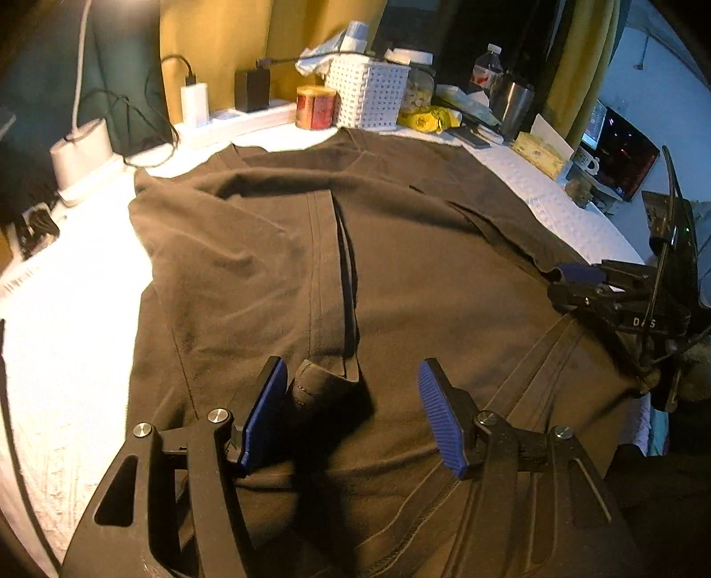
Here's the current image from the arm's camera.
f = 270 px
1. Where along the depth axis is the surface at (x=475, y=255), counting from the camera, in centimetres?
22.1
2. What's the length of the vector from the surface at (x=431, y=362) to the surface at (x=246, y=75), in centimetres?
38.9
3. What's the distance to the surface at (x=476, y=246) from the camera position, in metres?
0.229
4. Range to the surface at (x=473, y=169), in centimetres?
30.1
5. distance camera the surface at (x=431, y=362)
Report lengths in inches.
4.3
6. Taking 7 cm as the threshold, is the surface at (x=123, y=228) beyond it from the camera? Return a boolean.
true
